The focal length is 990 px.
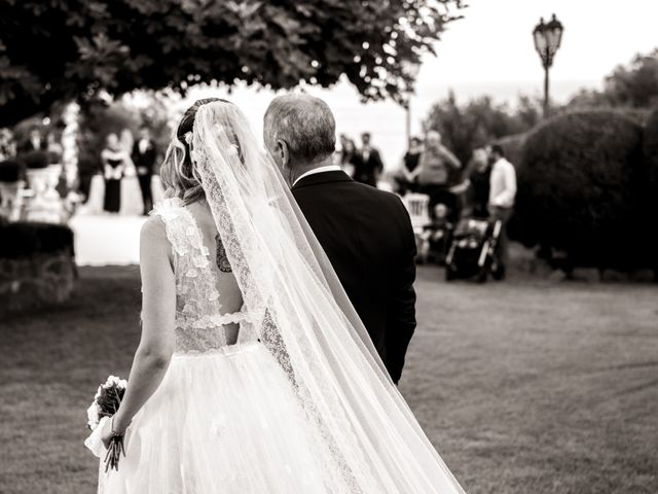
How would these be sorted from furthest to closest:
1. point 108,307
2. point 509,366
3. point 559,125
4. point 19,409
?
point 559,125 > point 108,307 > point 509,366 > point 19,409

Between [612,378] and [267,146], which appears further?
[612,378]

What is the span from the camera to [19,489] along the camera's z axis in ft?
18.3

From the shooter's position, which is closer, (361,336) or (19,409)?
(361,336)

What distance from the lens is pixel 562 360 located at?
9188 millimetres

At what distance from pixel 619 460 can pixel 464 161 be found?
74.5ft

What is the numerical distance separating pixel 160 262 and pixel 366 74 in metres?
7.49

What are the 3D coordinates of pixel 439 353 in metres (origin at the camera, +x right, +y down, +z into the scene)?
(1.08, 1.04, 9.68)

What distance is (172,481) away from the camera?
333 cm

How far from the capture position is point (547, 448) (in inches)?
253

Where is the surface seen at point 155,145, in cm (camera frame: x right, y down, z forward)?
(-505, -295, 2880)

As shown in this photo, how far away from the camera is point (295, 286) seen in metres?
3.47

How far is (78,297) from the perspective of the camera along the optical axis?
12539 millimetres

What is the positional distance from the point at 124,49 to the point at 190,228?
19.1ft

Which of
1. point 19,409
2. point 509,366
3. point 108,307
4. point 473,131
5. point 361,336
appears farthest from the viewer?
point 473,131

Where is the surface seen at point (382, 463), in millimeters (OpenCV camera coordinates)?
(189, 758, 3459)

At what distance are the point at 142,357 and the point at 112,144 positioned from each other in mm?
24164

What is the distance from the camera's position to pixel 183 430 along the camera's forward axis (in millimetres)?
3361

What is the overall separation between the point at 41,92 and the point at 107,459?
691cm

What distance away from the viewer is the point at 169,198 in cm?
344

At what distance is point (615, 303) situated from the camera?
42.1 ft

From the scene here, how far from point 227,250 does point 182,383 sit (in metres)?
0.49

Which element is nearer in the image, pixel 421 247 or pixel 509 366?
pixel 509 366
